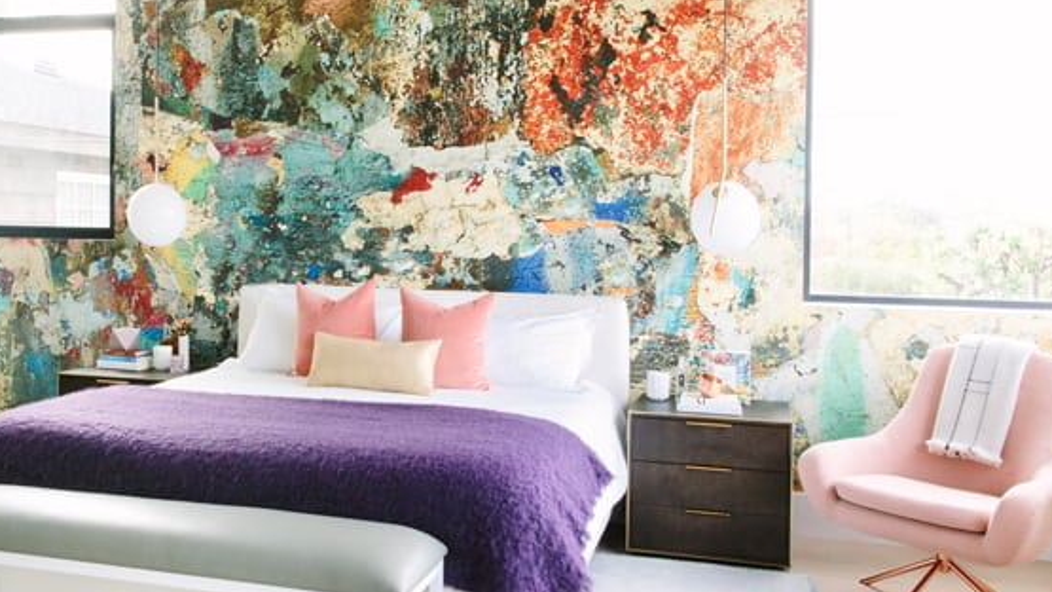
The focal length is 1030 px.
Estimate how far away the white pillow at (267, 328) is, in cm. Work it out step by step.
Opposite edges: (271, 284), (265, 372)
Real size: about 39.5 cm
Apparent size = sqrt((271 - 265)^2 + (372 - 284)^2) = 88 px
Depth = focal length * real size / apparent size = 1030 * 39.5 / 88 = 462.3 cm
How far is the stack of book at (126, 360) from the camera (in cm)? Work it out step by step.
Opposite edges: (96, 362), (150, 362)
Real size: about 26.5 cm
Apparent size = 150 - 96 = 54 px
Depth = focal length * real size / apparent size = 1030 * 26.5 / 54 = 505.5 cm
